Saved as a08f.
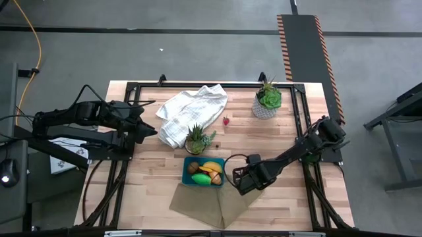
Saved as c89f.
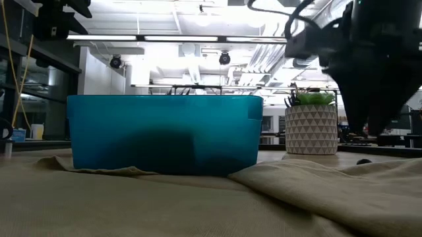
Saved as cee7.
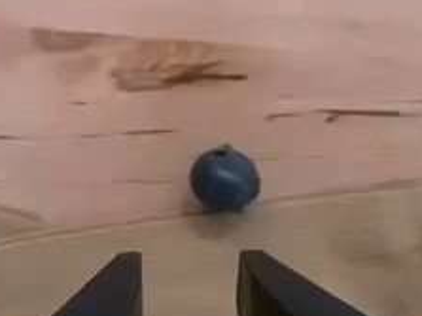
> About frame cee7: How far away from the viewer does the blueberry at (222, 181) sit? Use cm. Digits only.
13.8
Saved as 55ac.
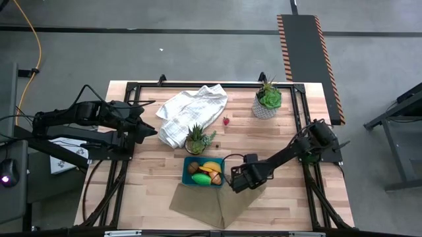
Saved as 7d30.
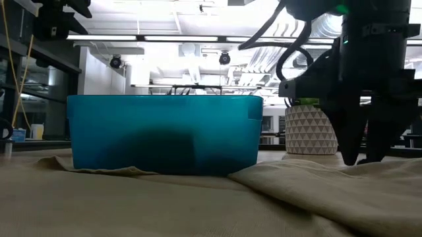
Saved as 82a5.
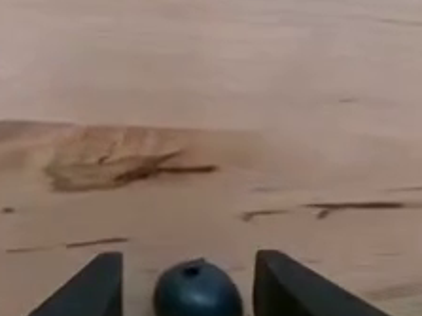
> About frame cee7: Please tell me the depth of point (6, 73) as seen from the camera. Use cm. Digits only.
14.3
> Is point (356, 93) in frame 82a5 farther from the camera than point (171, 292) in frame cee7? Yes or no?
no
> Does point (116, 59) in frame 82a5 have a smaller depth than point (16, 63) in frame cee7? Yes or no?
yes
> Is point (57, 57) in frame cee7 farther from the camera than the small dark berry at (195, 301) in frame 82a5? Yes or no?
yes
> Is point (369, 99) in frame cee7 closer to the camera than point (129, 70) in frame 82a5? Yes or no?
no
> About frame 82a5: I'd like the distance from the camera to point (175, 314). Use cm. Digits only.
10.7
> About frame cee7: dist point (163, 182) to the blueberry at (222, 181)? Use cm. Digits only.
1.7
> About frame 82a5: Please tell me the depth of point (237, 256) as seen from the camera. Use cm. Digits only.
11.7
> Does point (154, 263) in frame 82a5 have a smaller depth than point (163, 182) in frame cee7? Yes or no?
yes
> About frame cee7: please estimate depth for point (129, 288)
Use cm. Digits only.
8.7
